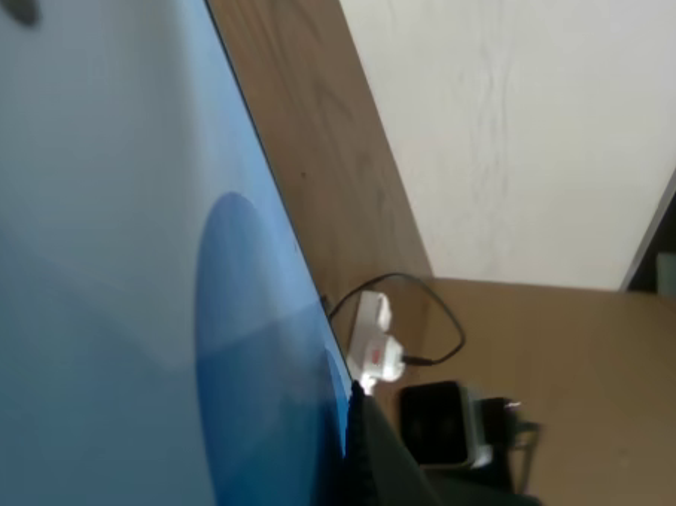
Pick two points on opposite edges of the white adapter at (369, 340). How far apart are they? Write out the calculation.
Physical size ≈ 9.3 cm
Opposite edges: (359, 303), (381, 380)
Apparent size = √((381 − 359)² + (380 − 303)²) = 80 px
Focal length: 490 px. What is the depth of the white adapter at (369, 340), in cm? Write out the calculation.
Distance = focal length × physical size ÷ apparent size = 490 × 9.3 ÷ 80 = 57.0 cm
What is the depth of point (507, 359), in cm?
93.2
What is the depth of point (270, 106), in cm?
35.9
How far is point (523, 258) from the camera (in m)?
0.89
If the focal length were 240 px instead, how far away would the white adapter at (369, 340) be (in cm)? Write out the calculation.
Distance = focal length × physical size ÷ apparent size = 240 × 9.3 ÷ 80 = 27.9 cm
